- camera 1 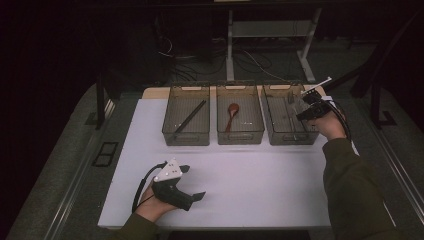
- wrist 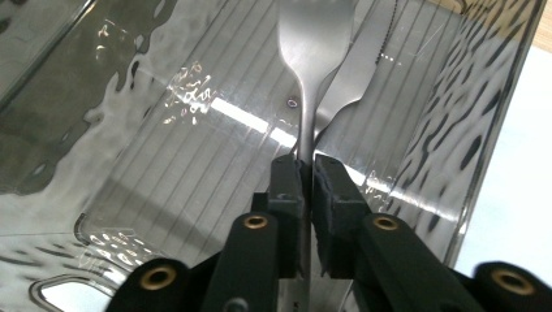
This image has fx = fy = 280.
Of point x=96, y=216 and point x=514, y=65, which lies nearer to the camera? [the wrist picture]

Point x=514, y=65.

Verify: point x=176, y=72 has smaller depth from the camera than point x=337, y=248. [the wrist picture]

Nope.

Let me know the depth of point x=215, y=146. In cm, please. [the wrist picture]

16.9 centimeters.

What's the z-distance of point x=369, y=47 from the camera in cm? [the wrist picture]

18.4 centimeters.

